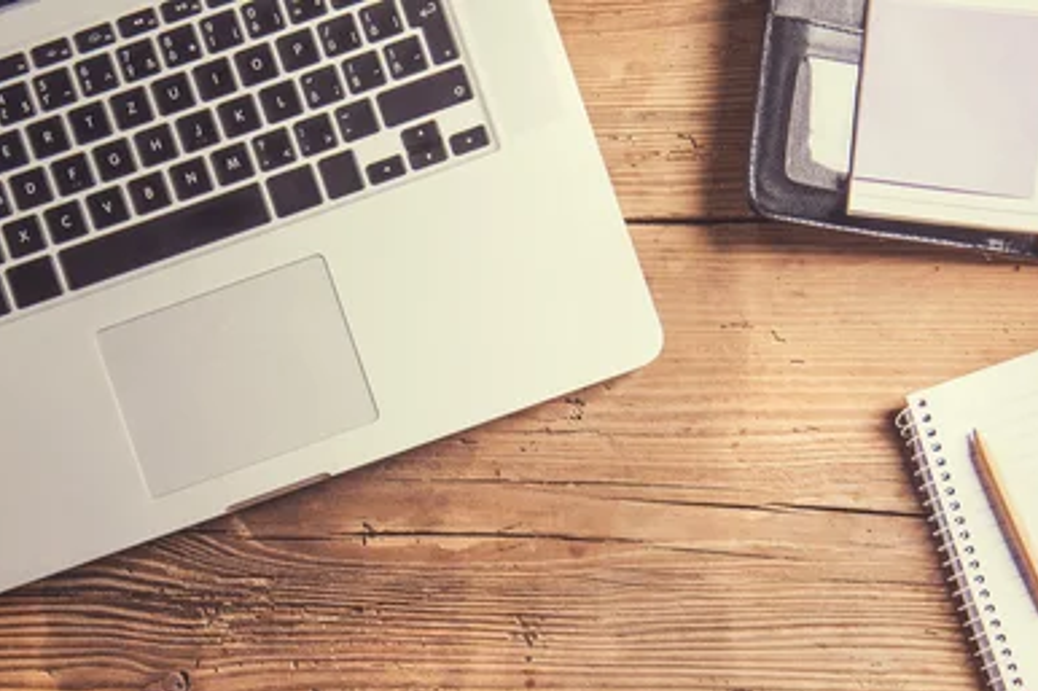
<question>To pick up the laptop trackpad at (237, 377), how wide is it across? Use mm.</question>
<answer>104</answer>
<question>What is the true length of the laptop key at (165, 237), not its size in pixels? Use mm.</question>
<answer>91</answer>
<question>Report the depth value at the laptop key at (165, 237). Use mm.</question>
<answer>845</answer>
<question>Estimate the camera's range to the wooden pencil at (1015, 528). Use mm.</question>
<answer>870</answer>
